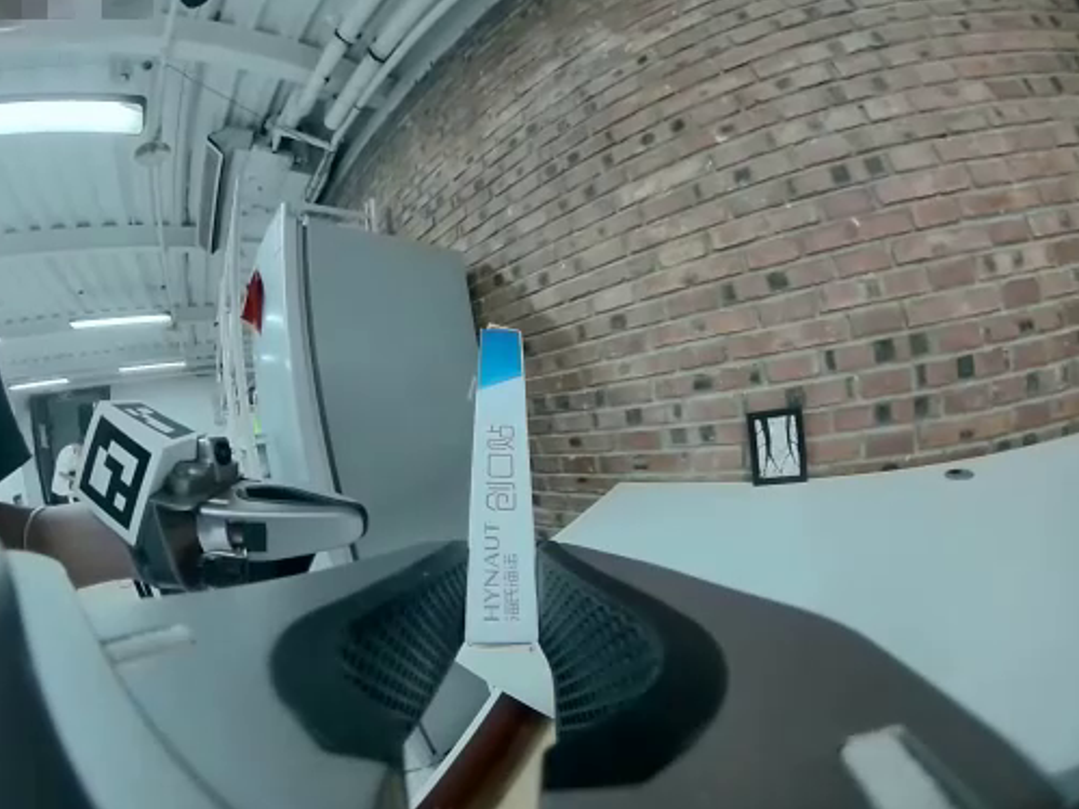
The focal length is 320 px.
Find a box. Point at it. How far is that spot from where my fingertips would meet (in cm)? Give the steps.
Where the fingertips would meet: pixel (487, 540), depth: about 10.7 cm
Box: pixel (496, 505), depth: about 11.3 cm
Forward = object depth - fingertip depth = 11.3 - 10.7 = 0.6 cm
Right of the fingertips: about 0.3 cm
Down from the fingertips: about -1.0 cm
Total distance = sqrt(forward^2 + right^2 + down^2) = sqrt(0.6^2 + 0.3^2 + (-1.0)^2) = 1.2 cm
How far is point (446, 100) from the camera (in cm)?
107.1
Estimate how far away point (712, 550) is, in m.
0.416
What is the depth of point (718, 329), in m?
0.623
